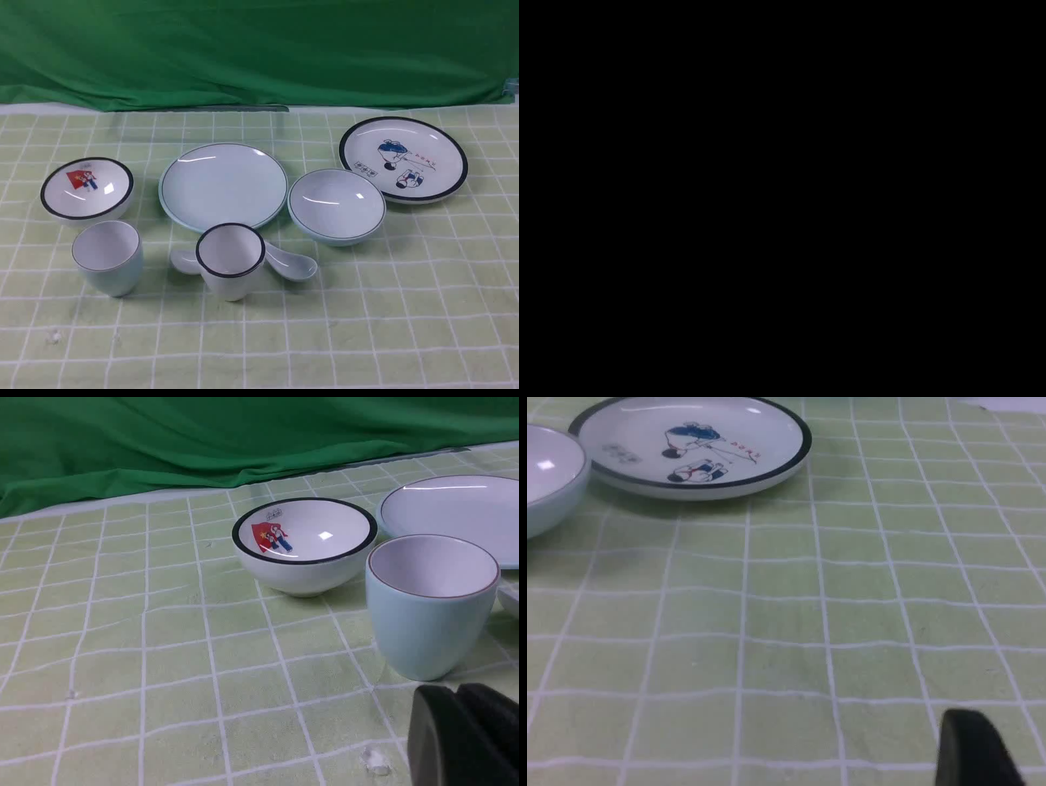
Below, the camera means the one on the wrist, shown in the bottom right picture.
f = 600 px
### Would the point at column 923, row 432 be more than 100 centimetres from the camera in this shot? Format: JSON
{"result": false}

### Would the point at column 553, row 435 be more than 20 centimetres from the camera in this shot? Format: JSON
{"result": true}

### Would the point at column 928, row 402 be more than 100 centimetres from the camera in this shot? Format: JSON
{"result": false}

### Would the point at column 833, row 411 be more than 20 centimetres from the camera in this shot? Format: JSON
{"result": true}

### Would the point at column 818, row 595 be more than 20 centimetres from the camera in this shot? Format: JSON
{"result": true}

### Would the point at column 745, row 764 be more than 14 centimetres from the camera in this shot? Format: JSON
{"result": true}

